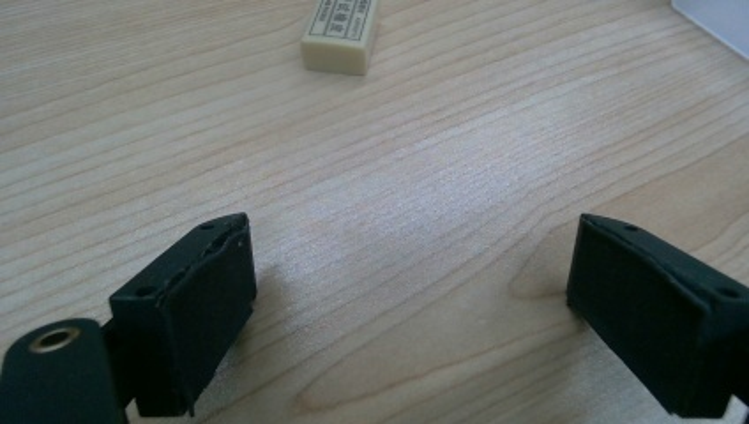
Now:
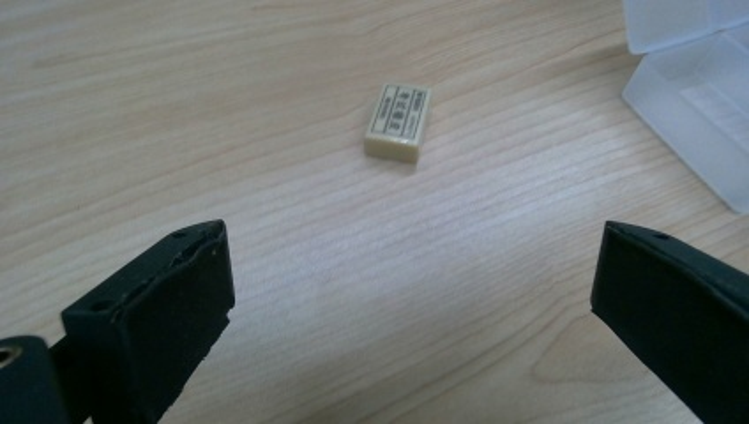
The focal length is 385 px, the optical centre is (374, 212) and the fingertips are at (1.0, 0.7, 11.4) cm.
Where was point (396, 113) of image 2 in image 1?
[338, 16]
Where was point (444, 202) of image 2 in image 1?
[398, 113]
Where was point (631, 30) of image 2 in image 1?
out of view
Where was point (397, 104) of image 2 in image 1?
[339, 6]
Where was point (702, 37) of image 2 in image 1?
out of view
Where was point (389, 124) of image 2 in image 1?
[330, 27]
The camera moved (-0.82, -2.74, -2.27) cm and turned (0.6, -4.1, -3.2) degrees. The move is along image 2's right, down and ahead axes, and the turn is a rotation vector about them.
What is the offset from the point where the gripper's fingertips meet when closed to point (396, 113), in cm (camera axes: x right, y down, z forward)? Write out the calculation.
Same point in image 1: (338, 16)
Lens distortion: small
With the camera's turn undone = (338, 16) rotated by (-0.6, 4.1, 3.2) degrees = (377, 21)
Shift in y = 21 - 113 = -92 px
Pixels from centre = 21 - 212 = -191 px
Depth = (focal length * move down - pixels from centre * move ahead) / shift = (385 * (-2.74) - (-191) * (-2.27)) / (-92) = (-1054.9 - 433.57) / (-92) = -1488.47 / (-92) = 16.2 cm
Right of the camera = (x - centre x) * depth / focal length = (396 - 374) * 16.2 / 385 = 0.9 cm
Down from the camera = (y - centre y) * depth / focal length = (113 - 212) * 16.2 / 385 = -4.2 cm
Offset = (right, down, depth) - fingertips = (0.9, -4.2, 16.2) - (1.0, 0.7, 11.4) = (-0.1, -4.9, 4.8) cm
If I closed now, would that point be between the fingertips? no
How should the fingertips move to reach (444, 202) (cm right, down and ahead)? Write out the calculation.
Same point in image 1: (398, 113)
Lens distortion: small
With the camera's turn undone = (398, 113) rotated by (-0.6, 4.1, 3.2) degrees = (431, 119)
Shift in y = 119 - 202 = -83 px
Pixels from centre = 119 - 212 = -93 px
Depth = (focal length * move down - pixels from centre * move ahead) / shift = (385 * (-2.74) - (-93) * (-2.27)) / (-83) = (-1054.9 - 211.11) / (-83) = -1266.01 / (-83) = 15.3 cm
Right of the camera = (x - centre x) * depth / focal length = (444 - 374) * 15.3 / 385 = 2.8 cm
Down from the camera = (y - centre y) * depth / focal length = (202 - 212) * 15.3 / 385 = -0.4 cm
Offset = (right, down, depth) - fingertips = (2.8, -0.4, 15.3) - (1.0, 0.7, 11.4) = (1.8, -1.1, 3.9) cm
If I closed now, would that point be between the fingertips? no
